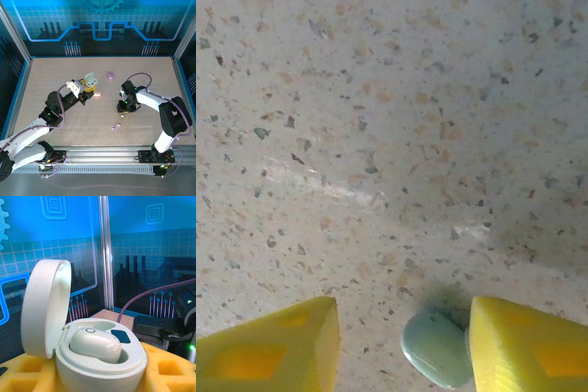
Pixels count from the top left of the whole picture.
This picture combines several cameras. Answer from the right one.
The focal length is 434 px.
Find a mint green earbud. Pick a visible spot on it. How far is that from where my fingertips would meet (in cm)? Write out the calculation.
Where the fingertips would meet: at (404, 318), depth ≈ 9.3 cm
Mint green earbud: at (437, 347), depth ≈ 11.1 cm
Forward = object depth − fingertip depth = 11.1 − 9.3 = 1.8 cm
Right of the fingertips ≈ 0.9 cm
Down from the fingertips ≈ 1.4 cm
Total distance = √(forward² + right² + down²) = √(1.8² + 0.9² + 1.4²) = 2.5 cm
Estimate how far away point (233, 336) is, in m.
0.072
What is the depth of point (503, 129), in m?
0.095
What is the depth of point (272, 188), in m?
0.120
